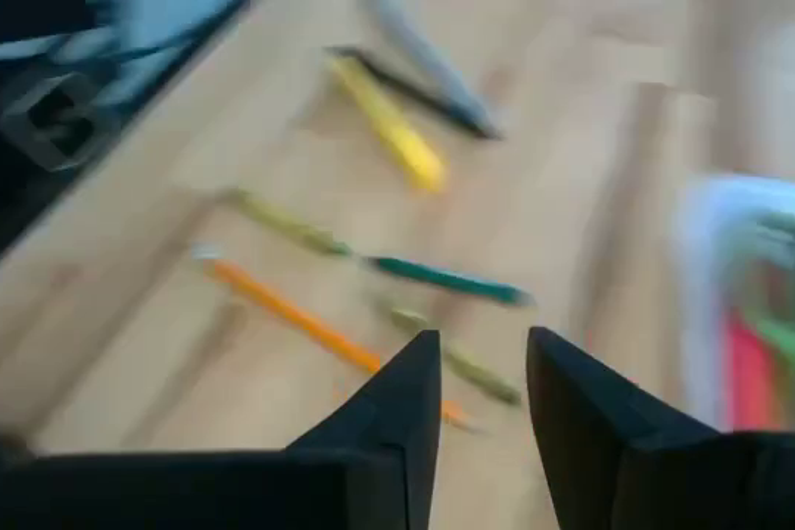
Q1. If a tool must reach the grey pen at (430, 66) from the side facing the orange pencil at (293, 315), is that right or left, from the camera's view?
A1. left

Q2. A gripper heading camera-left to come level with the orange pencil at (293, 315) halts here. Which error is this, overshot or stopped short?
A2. stopped short

